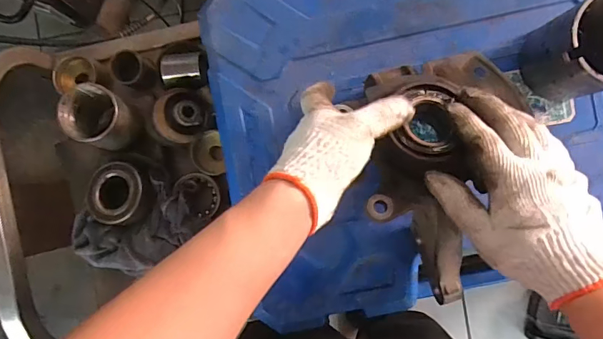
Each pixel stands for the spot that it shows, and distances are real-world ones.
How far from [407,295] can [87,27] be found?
3.862ft

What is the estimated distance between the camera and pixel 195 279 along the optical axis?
0.859 ft

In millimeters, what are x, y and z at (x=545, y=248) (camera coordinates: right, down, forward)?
(172, 56, 296)

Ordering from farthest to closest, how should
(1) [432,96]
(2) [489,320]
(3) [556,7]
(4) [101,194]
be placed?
(2) [489,320]
(4) [101,194]
(3) [556,7]
(1) [432,96]

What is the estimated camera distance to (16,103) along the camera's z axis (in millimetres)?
1174

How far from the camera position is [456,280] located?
1.372ft

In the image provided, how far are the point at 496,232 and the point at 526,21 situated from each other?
289 mm

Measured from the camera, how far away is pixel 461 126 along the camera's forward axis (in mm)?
342

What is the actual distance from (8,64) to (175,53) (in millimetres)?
208

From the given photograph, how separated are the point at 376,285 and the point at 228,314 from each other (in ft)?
0.777

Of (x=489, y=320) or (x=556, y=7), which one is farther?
(x=489, y=320)

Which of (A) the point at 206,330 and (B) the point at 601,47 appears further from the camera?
(B) the point at 601,47

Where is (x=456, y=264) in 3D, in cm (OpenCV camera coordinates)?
(15.3, 9.4, 41.4)

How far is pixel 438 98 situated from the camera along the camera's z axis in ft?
1.243

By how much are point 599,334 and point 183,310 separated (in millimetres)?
276

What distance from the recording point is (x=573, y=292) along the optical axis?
290 millimetres

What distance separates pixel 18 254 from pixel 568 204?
1.822ft

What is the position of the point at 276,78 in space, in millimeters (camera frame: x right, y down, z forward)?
(-29, -104, 481)

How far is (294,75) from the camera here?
1.578 ft

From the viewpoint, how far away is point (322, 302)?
1.547 ft

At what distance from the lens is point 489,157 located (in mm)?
319

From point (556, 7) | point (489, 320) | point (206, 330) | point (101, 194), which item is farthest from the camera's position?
point (489, 320)
